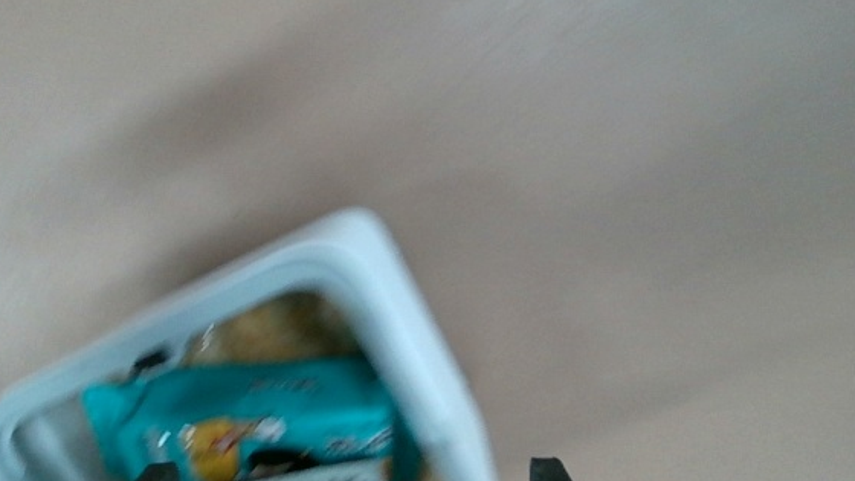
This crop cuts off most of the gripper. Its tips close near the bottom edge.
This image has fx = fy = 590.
Is the teal packet seen at column 231, row 422 less than 4 cm from where the fingers end? Answer yes or no. No.
Would the gripper still be short of the container seen at column 31, row 452 after advancing 2 cm in the direction it points? Answer yes or no. Yes.
What left-right shift would put the TCP in line with the container seen at column 31, row 452, in centimeters? Left 12.0 cm.
